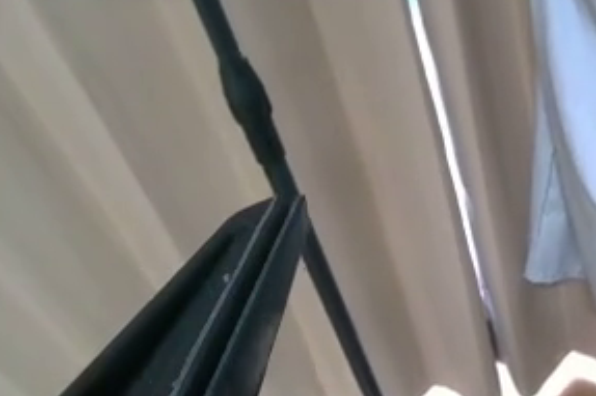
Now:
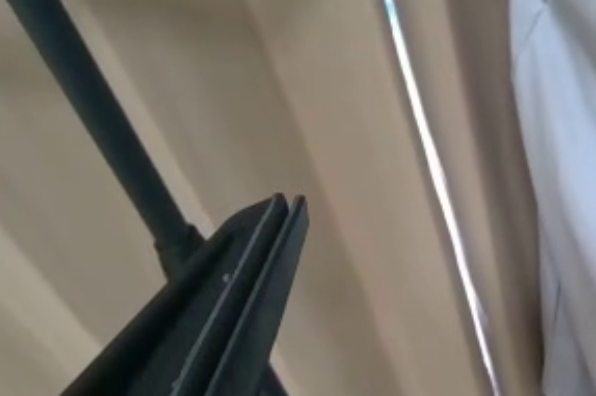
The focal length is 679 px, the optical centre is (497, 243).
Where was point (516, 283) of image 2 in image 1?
[492, 181]
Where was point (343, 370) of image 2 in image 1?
[352, 254]
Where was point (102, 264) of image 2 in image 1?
[170, 144]
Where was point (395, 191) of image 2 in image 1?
[396, 96]
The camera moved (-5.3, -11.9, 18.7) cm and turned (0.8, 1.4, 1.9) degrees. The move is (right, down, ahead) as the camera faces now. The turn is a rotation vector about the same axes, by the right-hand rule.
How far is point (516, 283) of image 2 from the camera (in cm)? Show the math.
Match in image 1: (492, 181)
Lens distortion: small
Without the rotation = (492, 181) rotated by (-0.8, -1.4, -1.9) degrees = (474, 191)
Disparity in y = 191 − 283 = -92 px
Pixels from centre = 191 − 243 = -52 px
Depth = (focal length × move down − pixels from centre × move ahead) / disparity = (679 × (-11.9) − (-52) × 18.7) / (-92) = (-8080.1 − (-972.4)) / (-92) = -7107.7 / (-92) = 77.3 cm
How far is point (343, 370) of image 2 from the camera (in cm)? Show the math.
Match in image 1: (352, 254)
Lens distortion: small
Without the rotation = (352, 254) rotated by (-0.8, -1.4, -1.9) degrees = (335, 269)
Disparity in y = 269 − 370 = -101 px
Pixels from centre = 269 − 243 = 26 px
Depth = (focal length × move down − pixels from centre × move ahead) / disparity = (679 × (-11.9) − 26 × 18.7) / (-101) = (-8080.1 − 486.2) / (-101) = -8566.3 / (-101) = 84.8 cm
